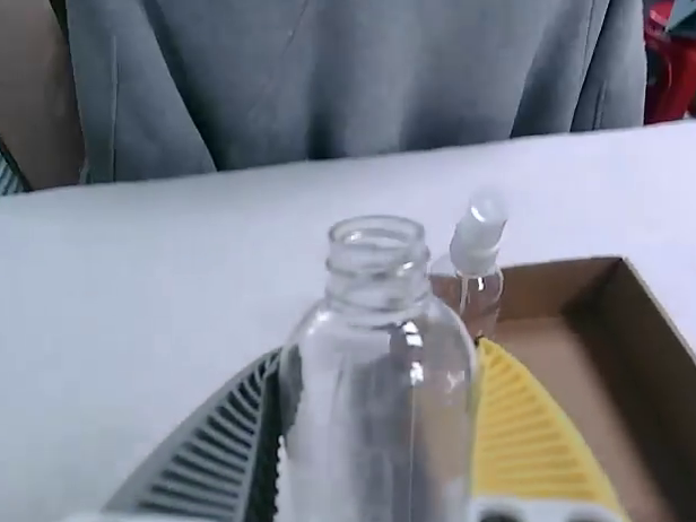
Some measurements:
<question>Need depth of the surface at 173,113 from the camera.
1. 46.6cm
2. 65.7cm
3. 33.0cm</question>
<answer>1. 46.6cm</answer>
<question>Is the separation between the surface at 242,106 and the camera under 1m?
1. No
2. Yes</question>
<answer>2. Yes</answer>
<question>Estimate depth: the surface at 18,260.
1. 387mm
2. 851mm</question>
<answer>1. 387mm</answer>
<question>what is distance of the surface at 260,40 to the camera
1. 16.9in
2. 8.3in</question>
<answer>1. 16.9in</answer>
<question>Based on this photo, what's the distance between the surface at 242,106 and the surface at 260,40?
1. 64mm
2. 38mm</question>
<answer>1. 64mm</answer>
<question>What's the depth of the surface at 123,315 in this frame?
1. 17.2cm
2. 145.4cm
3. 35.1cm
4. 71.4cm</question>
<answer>3. 35.1cm</answer>
